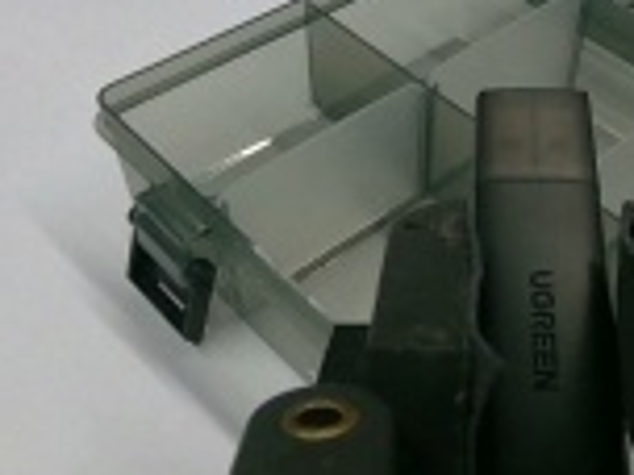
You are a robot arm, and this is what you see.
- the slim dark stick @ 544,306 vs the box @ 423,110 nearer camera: slim dark stick
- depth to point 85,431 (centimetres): 21
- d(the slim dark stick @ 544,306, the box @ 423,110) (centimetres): 15
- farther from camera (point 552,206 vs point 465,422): point 552,206
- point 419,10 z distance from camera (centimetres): 28
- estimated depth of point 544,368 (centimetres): 9
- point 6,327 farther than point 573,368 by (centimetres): 15
